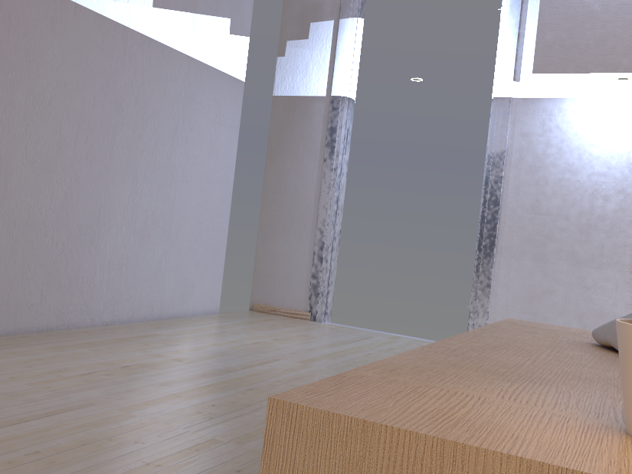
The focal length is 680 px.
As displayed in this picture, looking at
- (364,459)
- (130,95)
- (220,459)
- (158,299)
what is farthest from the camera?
(158,299)

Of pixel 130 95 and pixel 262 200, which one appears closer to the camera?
pixel 130 95

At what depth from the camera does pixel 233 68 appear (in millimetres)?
3690

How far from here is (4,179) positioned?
8.10ft

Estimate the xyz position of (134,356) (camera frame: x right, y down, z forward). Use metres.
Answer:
(-0.65, 0.42, 2.42)

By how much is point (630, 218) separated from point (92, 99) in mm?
2497

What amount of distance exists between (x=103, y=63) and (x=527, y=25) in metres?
2.10

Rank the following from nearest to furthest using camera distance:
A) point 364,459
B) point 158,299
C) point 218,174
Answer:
point 364,459, point 158,299, point 218,174

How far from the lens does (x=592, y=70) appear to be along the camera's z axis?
10.2 feet

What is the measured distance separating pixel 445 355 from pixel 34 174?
76.0 inches

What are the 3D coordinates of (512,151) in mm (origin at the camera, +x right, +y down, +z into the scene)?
(1003, -439, 3473)

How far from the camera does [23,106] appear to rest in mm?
2508

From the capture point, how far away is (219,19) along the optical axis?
3.53 metres

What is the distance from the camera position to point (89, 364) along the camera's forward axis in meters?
2.22

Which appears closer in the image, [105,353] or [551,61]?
[105,353]

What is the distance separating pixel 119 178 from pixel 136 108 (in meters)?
0.33

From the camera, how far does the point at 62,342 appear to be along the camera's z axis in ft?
8.28

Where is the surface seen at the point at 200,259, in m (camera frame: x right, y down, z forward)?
(-0.61, 0.12, 3.60)

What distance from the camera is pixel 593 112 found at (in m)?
3.31

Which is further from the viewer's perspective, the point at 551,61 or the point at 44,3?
the point at 551,61

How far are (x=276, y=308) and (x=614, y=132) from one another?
205 cm

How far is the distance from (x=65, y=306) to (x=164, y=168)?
2.73 ft

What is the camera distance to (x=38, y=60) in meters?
2.55
